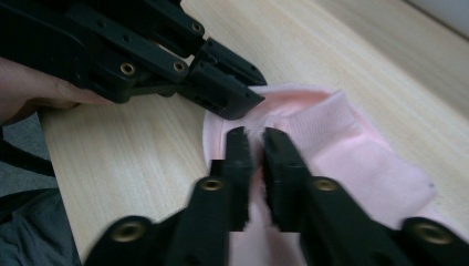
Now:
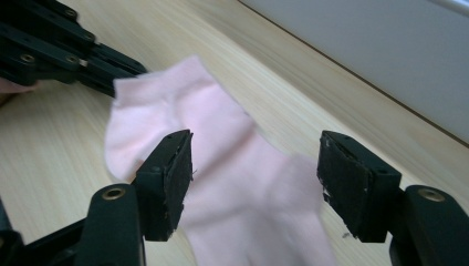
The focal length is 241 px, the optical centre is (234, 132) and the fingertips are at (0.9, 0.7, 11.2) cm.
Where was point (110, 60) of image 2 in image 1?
[220, 63]
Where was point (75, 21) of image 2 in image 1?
[179, 4]
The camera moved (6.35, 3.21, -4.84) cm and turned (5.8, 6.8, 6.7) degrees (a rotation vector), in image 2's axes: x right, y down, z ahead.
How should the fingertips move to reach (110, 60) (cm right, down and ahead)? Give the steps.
Match in image 1: (220, 63)
Lens distortion: small
Corrected for the turn = (220, 63) rotated by (-5.8, -6.8, -6.7) degrees = (185, 92)
Parallax in x = 185 - 110 = 75 px
Pixels from centre = 185 - 234 = -49 px
Depth = (focal length * move right - pixels from centre * move ahead) / parallax = (241 * 6.35 - (-49) * (-4.84)) / 75 = (1530.35 - 237.16) / 75 = 1293.19 / 75 = 17.2 cm
Right of the camera = (x - centre x) * depth / focal length = (110 - 234) * 17.2 / 241 = -8.8 cm
Down from the camera = (y - centre y) * depth / focal length = (60 - 132) * 17.2 / 241 = -5.1 cm
From the fingertips = (right, down, depth) - fingertips = (-8.8, -5.1, 17.2) - (0.9, 0.7, 11.2) = (-9.7, -5.8, 6.0) cm
If I closed now, would that point be between the fingertips? no
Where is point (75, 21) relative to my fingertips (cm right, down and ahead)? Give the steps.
Match in image 1: (179, 4)
Lens distortion: small
Corrected for the turn = (179, 4) rotated by (-5.8, -6.8, -6.7) degrees = (138, 38)
Parallax in x = 138 - 75 = 63 px
Pixels from centre = 138 - 234 = -96 px
Depth = (focal length * move right - pixels from centre * move ahead) / parallax = (241 * 6.35 - (-96) * (-4.84)) / 63 = (1530.35 - 464.64) / 63 = 1065.71 / 63 = 16.9 cm
Right of the camera = (x - centre x) * depth / focal length = (75 - 234) * 16.9 / 241 = -11.1 cm
Down from the camera = (y - centre y) * depth / focal length = (21 - 132) * 16.9 / 241 = -7.8 cm
From the fingertips = (right, down, depth) - fingertips = (-11.1, -7.8, 16.9) - (0.9, 0.7, 11.2) = (-12.0, -8.5, 5.7) cm
If I closed now, would that point be between the fingertips? no
